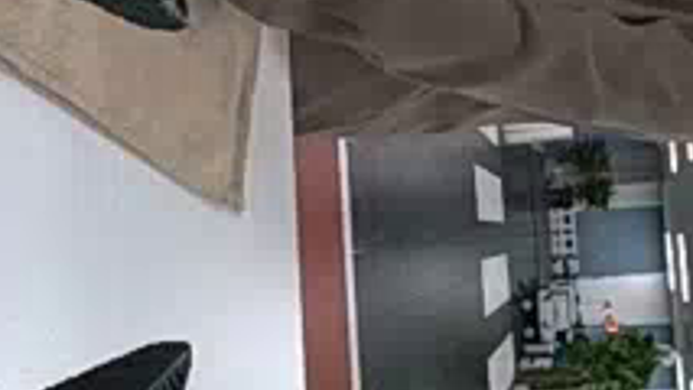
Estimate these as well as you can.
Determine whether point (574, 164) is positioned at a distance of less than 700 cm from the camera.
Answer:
No
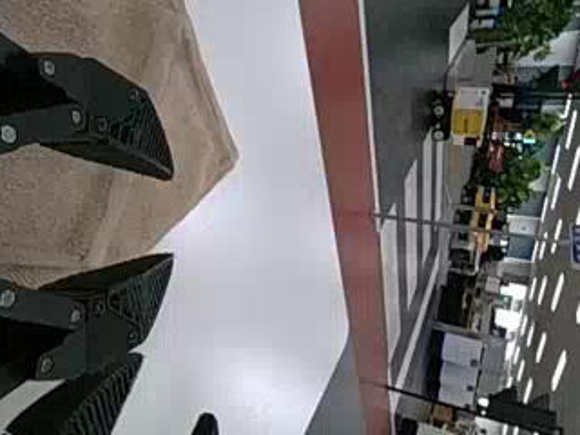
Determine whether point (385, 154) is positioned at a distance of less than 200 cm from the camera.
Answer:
No
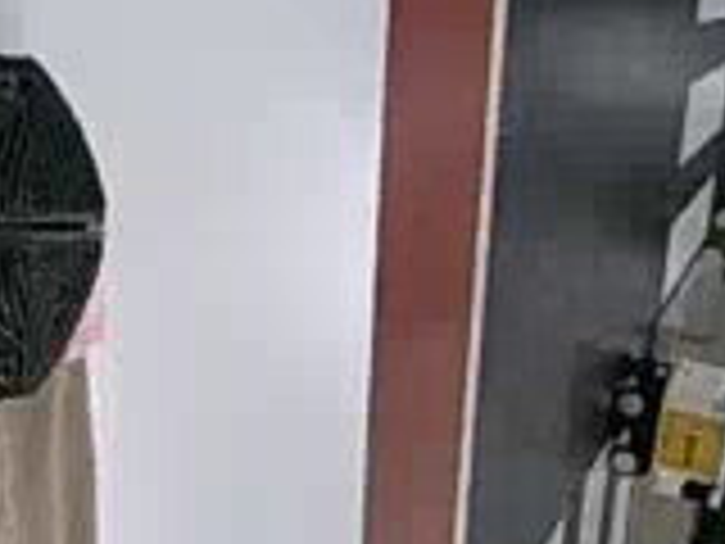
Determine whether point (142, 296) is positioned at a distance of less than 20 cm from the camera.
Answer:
No
